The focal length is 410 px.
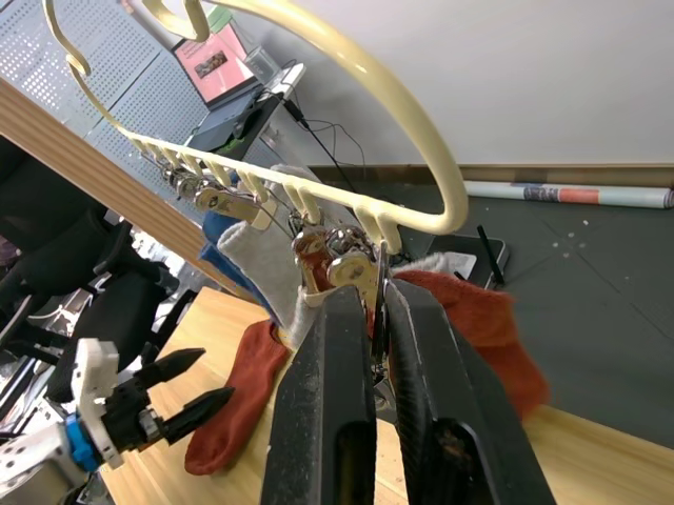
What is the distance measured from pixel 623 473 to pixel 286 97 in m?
1.061

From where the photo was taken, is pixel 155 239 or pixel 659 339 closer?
pixel 155 239

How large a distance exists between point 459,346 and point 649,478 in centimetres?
26.1

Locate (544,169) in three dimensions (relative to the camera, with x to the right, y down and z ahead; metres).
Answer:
(0.579, -0.224, 1.132)

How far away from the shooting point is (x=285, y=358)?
454mm

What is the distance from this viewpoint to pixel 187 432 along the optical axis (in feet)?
1.292

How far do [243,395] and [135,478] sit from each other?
18.7 cm

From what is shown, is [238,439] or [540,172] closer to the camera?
[238,439]

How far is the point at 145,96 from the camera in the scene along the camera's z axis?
1.527 m

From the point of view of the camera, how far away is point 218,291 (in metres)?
0.634

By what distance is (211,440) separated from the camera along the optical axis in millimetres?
431

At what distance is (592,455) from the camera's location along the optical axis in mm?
259

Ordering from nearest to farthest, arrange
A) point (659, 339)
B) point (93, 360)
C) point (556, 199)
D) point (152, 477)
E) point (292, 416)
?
point (292, 416)
point (93, 360)
point (152, 477)
point (659, 339)
point (556, 199)

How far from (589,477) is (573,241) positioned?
3.033 feet

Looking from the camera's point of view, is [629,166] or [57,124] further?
[629,166]

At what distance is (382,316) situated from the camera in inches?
3.72

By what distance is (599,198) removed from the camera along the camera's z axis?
3.429 ft

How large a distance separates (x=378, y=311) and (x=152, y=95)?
171.3 centimetres

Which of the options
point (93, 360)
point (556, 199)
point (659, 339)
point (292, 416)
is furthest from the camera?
point (556, 199)

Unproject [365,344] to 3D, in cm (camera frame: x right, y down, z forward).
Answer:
(0.5, 1.6, 7.2)

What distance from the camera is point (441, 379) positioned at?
0.065 m

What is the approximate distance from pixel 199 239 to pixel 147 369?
0.193 m

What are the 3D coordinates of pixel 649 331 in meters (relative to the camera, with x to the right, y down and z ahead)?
(0.647, 0.169, 0.837)
